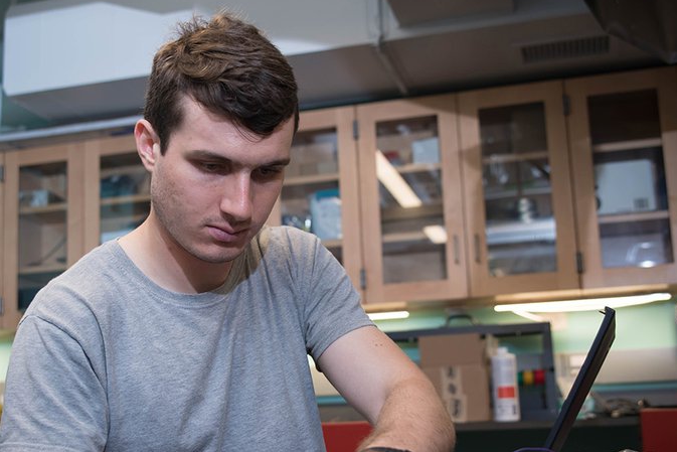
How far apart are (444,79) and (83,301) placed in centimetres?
245

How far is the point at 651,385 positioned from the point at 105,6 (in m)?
2.55

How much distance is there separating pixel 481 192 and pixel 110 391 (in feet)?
7.50

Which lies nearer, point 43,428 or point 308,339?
point 43,428

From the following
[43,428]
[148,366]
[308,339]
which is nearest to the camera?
[43,428]

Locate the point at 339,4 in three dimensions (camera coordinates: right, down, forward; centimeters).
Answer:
(0, -79, 324)

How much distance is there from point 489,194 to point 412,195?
283 mm

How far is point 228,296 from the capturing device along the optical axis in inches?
56.7

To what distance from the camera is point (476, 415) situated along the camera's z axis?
10.4 feet

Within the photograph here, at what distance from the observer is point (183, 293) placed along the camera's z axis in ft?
4.61

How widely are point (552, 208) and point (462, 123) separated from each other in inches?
18.2

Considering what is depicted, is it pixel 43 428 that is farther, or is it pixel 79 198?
pixel 79 198

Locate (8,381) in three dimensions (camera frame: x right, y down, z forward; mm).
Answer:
(-451, 212, 1178)

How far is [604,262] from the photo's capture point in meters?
3.25

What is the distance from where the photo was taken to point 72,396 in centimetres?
117

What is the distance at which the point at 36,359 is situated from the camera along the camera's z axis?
3.86 ft

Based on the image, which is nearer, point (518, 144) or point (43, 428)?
point (43, 428)

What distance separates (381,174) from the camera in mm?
3472

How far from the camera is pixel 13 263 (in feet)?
12.2

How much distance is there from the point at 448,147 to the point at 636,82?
2.25 ft

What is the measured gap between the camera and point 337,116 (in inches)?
139

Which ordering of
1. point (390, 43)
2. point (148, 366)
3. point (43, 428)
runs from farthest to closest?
point (390, 43) > point (148, 366) > point (43, 428)

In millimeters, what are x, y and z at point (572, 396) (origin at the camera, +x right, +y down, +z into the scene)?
(306, 224, 1203)
